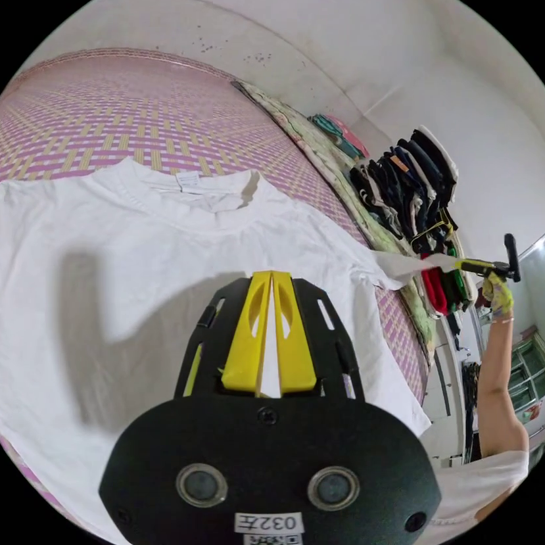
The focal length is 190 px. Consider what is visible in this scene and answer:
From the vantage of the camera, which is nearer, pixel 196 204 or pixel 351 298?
pixel 196 204

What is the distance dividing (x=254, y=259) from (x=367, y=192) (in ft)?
2.56

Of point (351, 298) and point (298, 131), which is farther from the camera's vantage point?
point (298, 131)

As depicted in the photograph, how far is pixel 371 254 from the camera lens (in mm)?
547

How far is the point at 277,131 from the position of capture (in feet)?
2.60

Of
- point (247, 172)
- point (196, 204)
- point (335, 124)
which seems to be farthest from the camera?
point (335, 124)

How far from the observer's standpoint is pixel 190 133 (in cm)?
35.3

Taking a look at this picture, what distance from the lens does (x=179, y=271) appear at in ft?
0.65

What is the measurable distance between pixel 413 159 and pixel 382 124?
5.887 feet

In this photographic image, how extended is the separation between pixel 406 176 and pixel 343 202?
1.186ft

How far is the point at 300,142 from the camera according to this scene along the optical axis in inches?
32.54

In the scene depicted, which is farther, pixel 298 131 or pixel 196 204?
pixel 298 131

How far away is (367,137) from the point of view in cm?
181.8

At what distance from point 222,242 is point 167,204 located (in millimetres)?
97

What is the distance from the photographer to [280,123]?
860mm

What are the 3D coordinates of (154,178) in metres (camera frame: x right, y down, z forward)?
(-0.183, -0.144, 0.231)

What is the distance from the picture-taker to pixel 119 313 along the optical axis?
13.7cm

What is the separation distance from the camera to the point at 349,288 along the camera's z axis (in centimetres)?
40.4

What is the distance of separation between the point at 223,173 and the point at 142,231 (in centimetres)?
22.4

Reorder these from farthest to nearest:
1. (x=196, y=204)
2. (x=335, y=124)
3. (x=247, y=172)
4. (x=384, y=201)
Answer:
(x=335, y=124), (x=384, y=201), (x=247, y=172), (x=196, y=204)

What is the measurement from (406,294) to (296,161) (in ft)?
2.37

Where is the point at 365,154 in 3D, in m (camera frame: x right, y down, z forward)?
(1.103, -1.413, 1.784)

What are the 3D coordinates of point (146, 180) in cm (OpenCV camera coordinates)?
(-19.0, -13.7, 22.0)
